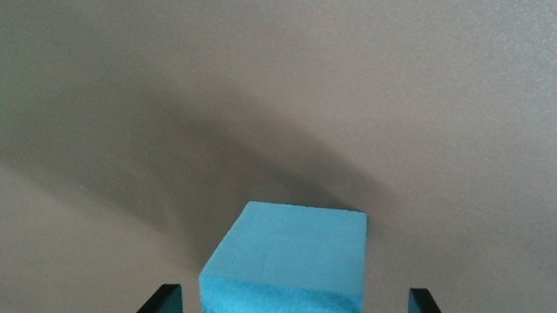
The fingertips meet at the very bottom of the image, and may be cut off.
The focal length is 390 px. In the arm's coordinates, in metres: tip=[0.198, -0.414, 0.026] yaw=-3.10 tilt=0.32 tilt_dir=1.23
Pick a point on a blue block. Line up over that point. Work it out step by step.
Blue block: at (282, 306)
Going straight down, the gripper lands at: (296, 306)
Offset right in the picture ≈ 0.002 m
Offset up in the picture ≈ 0.028 m
Picture right, in the arm's axes = (cos(yaw), sin(yaw)) = (cos(-3.10), sin(-3.10)) = (-0.999, -0.042)
Picture up, in the arm's axes = (-sin(yaw), cos(yaw)) = (0.042, -0.999)
Move = offset right · picture right + offset up · picture up = 0.002 · (-0.999, -0.042) + 0.028 · (0.042, -0.999) = (-0.001, -0.028) m
Goal = tip + move = (0.198, -0.414) + (-0.001, -0.028) = (0.197, -0.442) m
Length of the move = √((-0.001)² + (-0.028)²) = 0.028 m
Lined up to begin with (within 0.02 m)? 0.028 ≥ 0.02, so no
